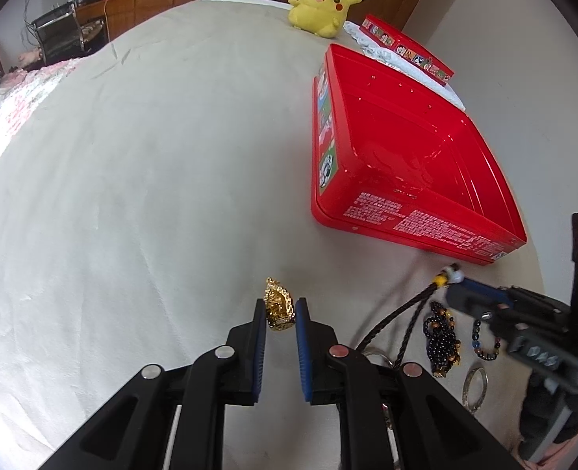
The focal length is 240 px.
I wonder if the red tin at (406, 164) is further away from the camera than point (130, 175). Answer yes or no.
yes
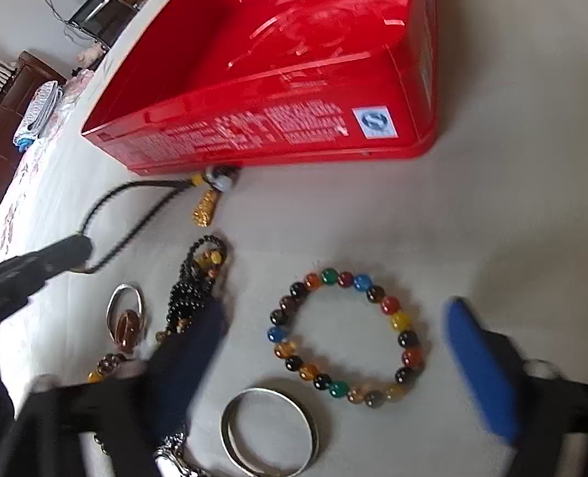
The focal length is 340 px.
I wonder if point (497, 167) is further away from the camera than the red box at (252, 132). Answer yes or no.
no
